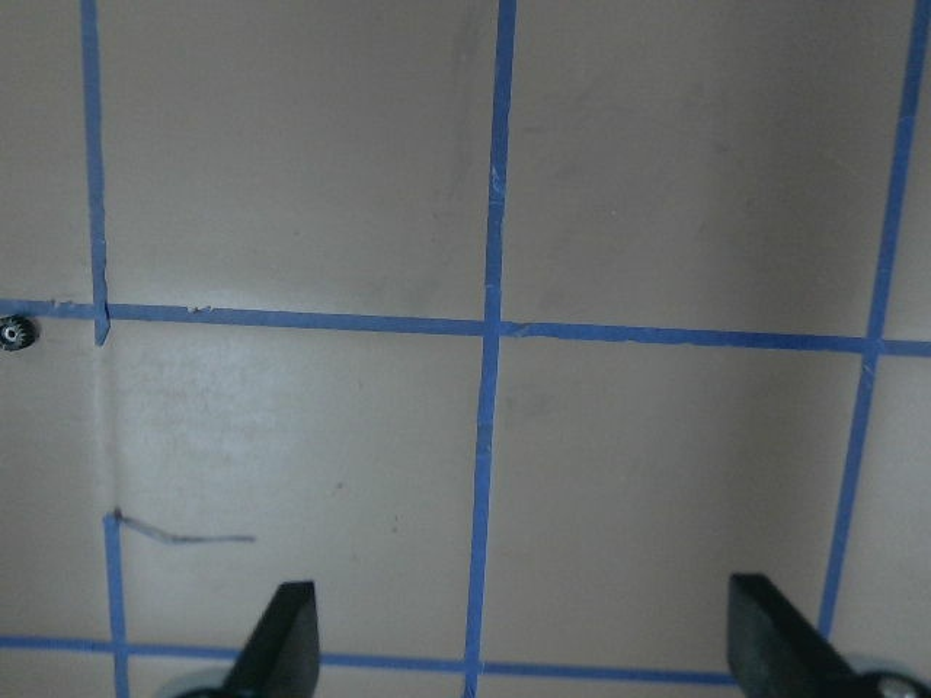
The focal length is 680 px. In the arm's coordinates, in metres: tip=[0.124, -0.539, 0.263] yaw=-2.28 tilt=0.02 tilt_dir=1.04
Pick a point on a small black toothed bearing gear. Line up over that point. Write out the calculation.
Small black toothed bearing gear: at (18, 333)
Where the gripper would land: (496, 390)
Gap right in the picture ≈ -0.298 m
Gap up in the picture ≈ 0.045 m
Picture right, in the arm's axes = (cos(yaw), sin(yaw)) = (cos(-2.28), sin(-2.28)) = (-0.651, -0.759)
Picture up, in the arm's axes = (-sin(yaw), cos(yaw)) = (0.759, -0.651)
Move = gap right × picture right + gap up × picture up = -0.298 × (-0.651, -0.759) + 0.045 × (0.759, -0.651) = (0.228, 0.197) m
Target = tip + move = (0.124, -0.539) + (0.228, 0.197) = (0.352, -0.342) m
Length of the move = √(0.228² + 0.197²) = 0.301 m
Lined up to begin with (within 0.02 m)? 0.301 ≥ 0.02, so no
